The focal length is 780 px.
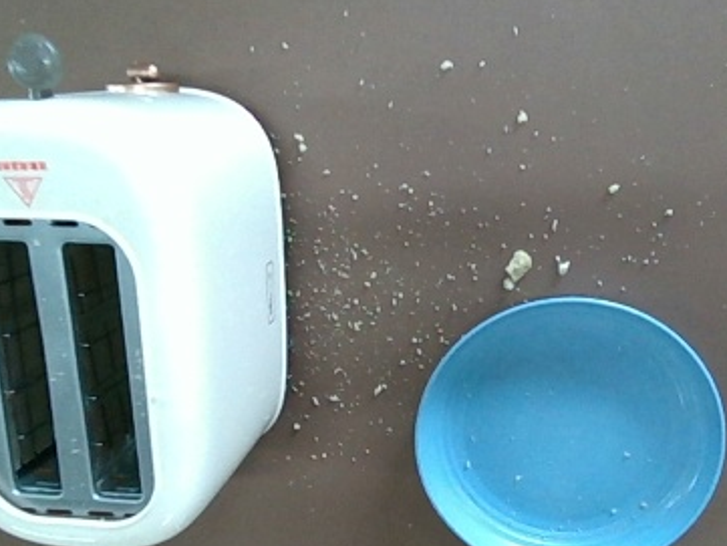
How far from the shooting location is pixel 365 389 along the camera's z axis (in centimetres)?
52.4

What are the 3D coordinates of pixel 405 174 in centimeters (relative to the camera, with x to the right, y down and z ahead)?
(2.7, -6.0, 48.6)

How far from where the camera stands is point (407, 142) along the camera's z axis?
0.48 m

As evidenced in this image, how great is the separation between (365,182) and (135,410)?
20.1 cm

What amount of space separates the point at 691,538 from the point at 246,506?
314 millimetres

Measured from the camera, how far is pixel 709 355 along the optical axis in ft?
1.57

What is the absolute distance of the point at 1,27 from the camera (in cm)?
50.9

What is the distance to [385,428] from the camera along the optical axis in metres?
0.53

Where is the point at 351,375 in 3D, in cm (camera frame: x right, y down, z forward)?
(-0.7, 6.9, 52.3)

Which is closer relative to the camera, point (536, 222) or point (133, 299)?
point (133, 299)

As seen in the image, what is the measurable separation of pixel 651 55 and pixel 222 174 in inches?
9.93

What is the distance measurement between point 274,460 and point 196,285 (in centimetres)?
21.8

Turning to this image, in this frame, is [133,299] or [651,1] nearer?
[133,299]

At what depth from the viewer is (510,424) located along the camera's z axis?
1.658ft

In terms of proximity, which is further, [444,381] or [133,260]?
[444,381]

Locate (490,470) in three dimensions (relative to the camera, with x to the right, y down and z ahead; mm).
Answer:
(86, 134, 516)

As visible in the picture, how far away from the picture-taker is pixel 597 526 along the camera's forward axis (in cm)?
50.8

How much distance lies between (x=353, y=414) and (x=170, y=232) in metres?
0.22

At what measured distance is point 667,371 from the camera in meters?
0.47

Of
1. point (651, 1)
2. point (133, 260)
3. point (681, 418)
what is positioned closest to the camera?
point (133, 260)

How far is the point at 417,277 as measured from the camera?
49.9cm

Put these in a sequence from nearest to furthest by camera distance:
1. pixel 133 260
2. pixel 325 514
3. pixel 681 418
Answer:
1. pixel 133 260
2. pixel 681 418
3. pixel 325 514

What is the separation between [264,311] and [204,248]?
0.307 ft
